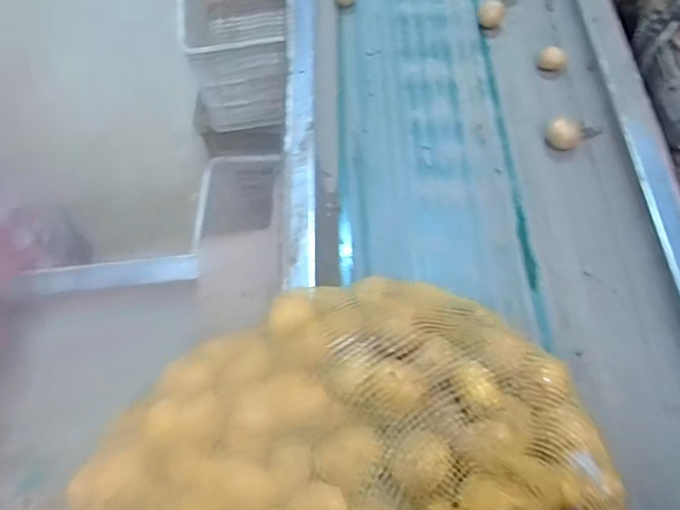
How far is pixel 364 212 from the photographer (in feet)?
2.425

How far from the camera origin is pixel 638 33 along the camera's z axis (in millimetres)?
819

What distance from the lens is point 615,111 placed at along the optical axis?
0.746m

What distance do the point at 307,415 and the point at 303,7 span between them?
0.652m

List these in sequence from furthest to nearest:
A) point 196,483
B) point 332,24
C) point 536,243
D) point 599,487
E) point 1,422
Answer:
point 332,24 > point 1,422 > point 536,243 > point 196,483 > point 599,487

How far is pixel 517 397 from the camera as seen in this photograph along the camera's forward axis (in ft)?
1.625

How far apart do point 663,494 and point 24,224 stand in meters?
0.949

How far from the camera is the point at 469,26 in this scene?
884mm

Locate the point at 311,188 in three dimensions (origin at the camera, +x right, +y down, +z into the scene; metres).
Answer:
(-0.037, -0.086, 0.714)

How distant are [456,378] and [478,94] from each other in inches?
19.15

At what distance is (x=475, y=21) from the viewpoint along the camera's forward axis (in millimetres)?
884

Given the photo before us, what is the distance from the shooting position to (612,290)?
67.1 centimetres

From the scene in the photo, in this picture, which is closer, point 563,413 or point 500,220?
point 563,413

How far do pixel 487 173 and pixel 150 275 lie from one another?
527 millimetres

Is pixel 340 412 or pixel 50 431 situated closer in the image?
pixel 340 412

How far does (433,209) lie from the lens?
29.47 inches

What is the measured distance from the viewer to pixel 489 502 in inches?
17.49

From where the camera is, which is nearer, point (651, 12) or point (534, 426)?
point (534, 426)

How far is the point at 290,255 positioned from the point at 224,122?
869 mm

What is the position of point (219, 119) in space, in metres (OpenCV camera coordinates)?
(-0.314, -0.352, 1.431)

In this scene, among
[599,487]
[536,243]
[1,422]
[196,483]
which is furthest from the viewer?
[1,422]

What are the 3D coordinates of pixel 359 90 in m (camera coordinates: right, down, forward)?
(0.030, -0.251, 0.842)

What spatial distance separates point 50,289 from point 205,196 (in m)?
0.611
